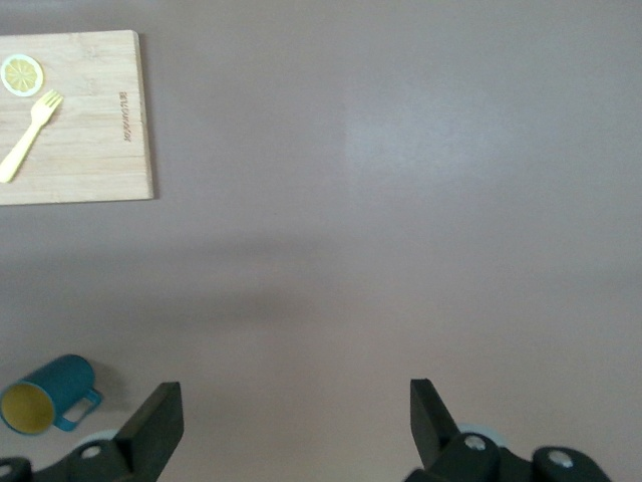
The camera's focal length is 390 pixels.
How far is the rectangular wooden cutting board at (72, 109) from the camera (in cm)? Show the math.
Physical size: about 23.4 cm
Opposite edges: (69, 33), (76, 201)
Size in pixels = sqrt((76 - 69)^2 + (201 - 33)^2) = 168 px
Depth = focal length * physical size / size in pixels = 390 * 23.4 / 168 = 54.3 cm
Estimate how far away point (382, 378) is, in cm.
61.9
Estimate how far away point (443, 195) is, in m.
0.573
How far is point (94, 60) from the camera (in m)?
0.541
